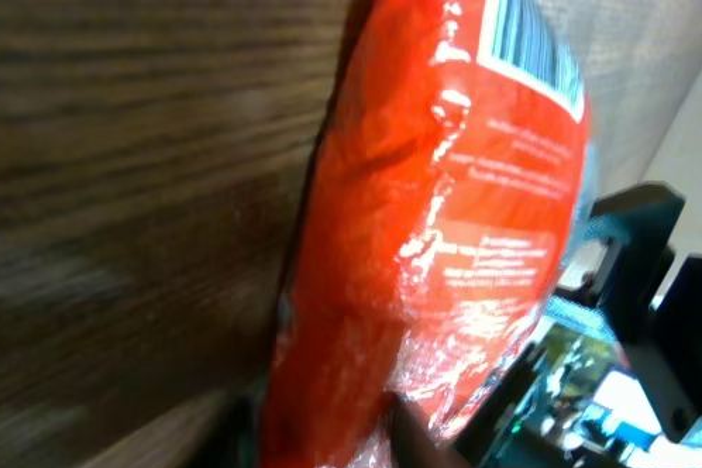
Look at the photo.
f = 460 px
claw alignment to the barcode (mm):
right by 36; up by 69
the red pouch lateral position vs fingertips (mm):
right by 22
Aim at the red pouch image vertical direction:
up
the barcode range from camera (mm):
79
